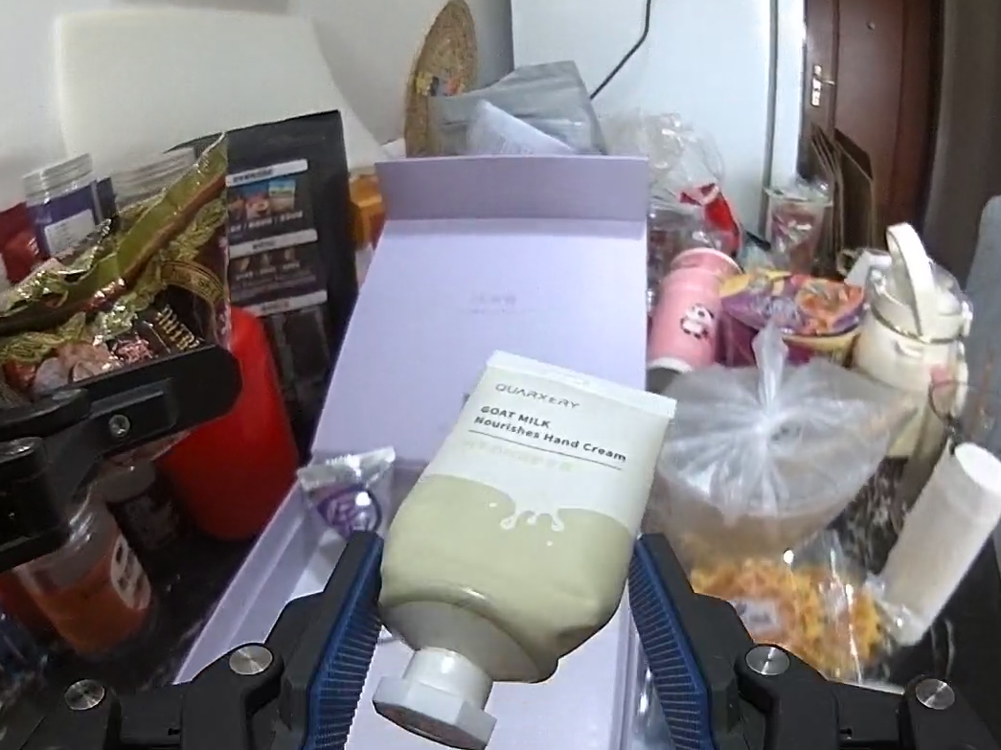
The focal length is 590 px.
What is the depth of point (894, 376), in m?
0.389
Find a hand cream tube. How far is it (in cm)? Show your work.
Location: (509, 549)
Edge pixels: (391, 524), (622, 589)
Size in the image = sqrt((622 - 391)^2 + (589 - 524)^2) = 240 px
Real size: about 4.7 cm
Distance from the camera = focal length * real size / size in the image = 590 * 4.7 / 240 = 11.6 cm
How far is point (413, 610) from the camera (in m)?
0.099
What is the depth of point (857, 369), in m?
0.426
